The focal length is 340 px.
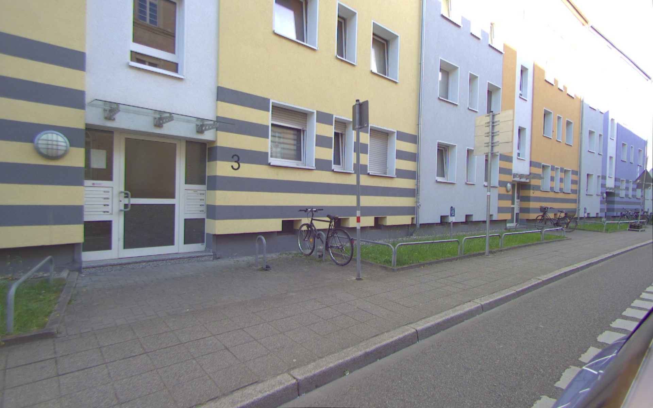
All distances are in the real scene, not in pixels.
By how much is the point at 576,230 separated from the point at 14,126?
19379 millimetres

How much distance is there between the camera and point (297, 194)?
783 centimetres

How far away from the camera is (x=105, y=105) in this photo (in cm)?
535

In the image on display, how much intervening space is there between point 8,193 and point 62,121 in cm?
117

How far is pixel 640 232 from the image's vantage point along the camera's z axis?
16071 mm

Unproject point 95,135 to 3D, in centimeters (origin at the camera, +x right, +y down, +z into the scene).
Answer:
(-373, -103, 557)

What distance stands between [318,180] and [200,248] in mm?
3097

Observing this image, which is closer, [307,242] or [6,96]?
[6,96]

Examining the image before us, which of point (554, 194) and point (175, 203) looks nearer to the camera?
point (175, 203)

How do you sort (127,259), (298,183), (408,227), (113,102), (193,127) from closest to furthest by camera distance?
(113,102)
(127,259)
(193,127)
(298,183)
(408,227)

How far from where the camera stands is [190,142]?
6608 millimetres

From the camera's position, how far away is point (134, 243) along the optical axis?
5999mm

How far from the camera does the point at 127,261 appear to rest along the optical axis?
5611 mm

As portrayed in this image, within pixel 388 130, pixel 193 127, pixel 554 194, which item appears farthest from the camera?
pixel 554 194

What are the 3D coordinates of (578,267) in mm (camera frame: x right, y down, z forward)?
(5738, 1444, 7564)

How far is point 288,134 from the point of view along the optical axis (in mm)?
8214

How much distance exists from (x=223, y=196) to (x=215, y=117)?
147 centimetres

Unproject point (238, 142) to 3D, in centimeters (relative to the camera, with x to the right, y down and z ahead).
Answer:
(-168, -111, 680)

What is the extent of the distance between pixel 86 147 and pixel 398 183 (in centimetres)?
782

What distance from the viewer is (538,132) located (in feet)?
55.2

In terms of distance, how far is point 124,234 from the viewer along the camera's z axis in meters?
5.85

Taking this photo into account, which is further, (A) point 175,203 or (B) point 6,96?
(A) point 175,203

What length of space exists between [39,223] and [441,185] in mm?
10777
